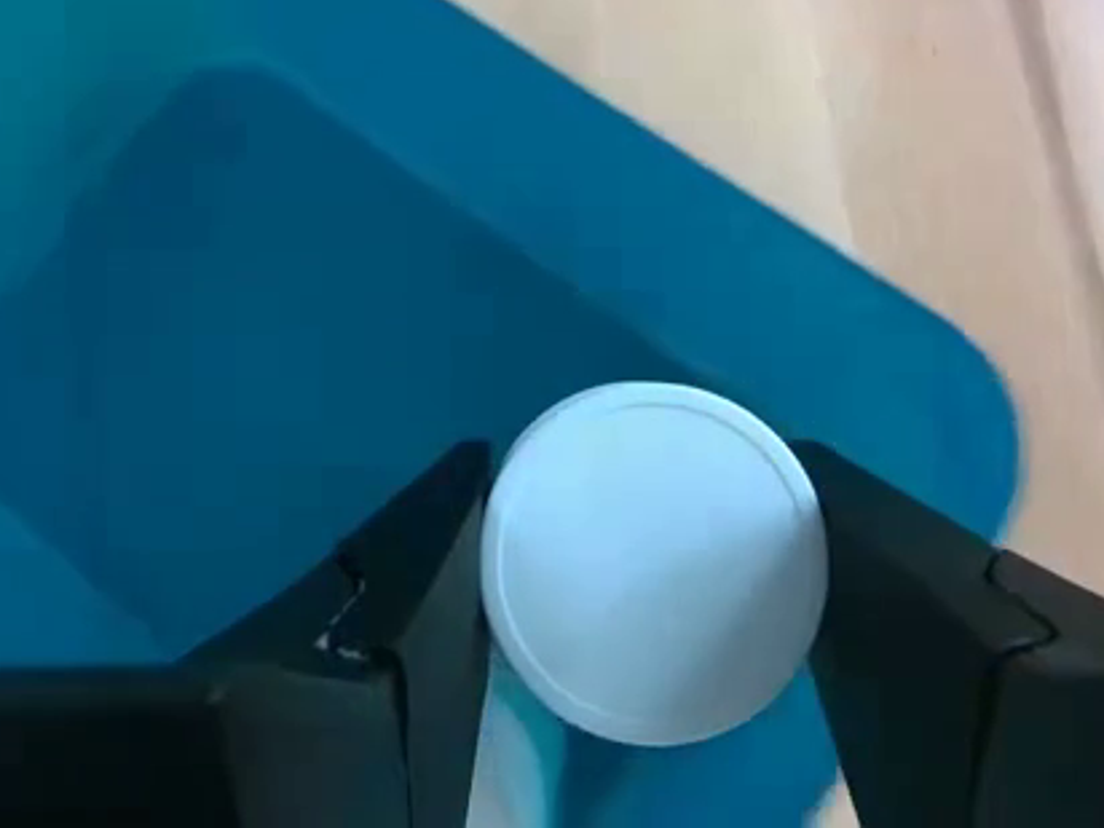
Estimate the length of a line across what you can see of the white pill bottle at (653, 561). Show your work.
Physical size ~ 3.5 cm
Endpoints: (653, 384), (653, 746)
Size in the image = 746 - 384 = 362 px
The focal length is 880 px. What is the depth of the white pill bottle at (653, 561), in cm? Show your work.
Distance = focal length * physical size / size in the image = 880 * 3.5 / 362 = 8.5 cm
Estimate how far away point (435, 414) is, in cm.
17.8
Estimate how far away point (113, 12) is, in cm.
17.5
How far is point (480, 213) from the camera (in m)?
0.19
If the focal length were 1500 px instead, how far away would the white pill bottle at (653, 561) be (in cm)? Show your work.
Distance = focal length * physical size / size in the image = 1500 * 3.5 / 362 = 14.5 cm
